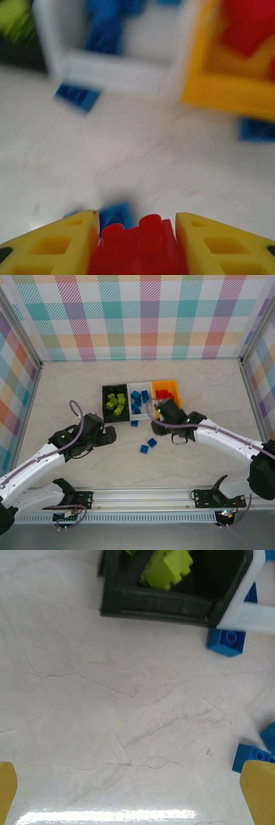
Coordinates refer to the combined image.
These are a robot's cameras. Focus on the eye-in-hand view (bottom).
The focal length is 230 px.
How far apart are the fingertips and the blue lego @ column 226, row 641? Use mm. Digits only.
199
